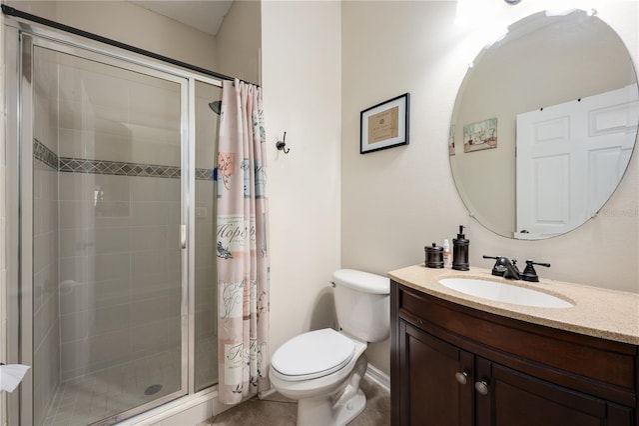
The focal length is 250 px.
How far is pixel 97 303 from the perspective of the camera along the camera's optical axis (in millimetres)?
1621

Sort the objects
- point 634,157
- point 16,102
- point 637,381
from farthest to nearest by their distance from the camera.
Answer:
point 16,102 → point 634,157 → point 637,381

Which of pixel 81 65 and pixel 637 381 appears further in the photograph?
pixel 81 65

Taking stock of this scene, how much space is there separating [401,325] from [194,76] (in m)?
1.68

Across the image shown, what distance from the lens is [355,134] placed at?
6.20 ft

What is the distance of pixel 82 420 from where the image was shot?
4.23ft

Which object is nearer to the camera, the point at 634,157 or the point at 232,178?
the point at 634,157

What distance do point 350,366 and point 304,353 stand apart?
249mm

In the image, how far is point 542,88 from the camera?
1052 mm

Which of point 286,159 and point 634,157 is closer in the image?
point 634,157

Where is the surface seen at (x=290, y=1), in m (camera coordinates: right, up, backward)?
(-0.20, 1.44, -1.72)

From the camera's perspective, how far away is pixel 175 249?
153 centimetres

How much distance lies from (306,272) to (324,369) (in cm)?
72

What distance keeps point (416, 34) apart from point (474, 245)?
1.25m

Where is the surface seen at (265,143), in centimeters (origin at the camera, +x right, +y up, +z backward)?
(-34, 43, -155)

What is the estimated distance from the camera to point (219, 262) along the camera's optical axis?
1.38m

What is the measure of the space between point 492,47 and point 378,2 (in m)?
0.91

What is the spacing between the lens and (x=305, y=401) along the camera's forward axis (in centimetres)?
128

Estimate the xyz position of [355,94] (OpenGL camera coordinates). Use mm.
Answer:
(271, 881, -1876)

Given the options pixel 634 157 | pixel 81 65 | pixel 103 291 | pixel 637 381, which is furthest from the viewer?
pixel 103 291

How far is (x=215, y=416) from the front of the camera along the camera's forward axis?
1463 mm

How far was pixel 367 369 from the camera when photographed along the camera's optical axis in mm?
1792

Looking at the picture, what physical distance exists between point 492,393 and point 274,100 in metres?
1.77
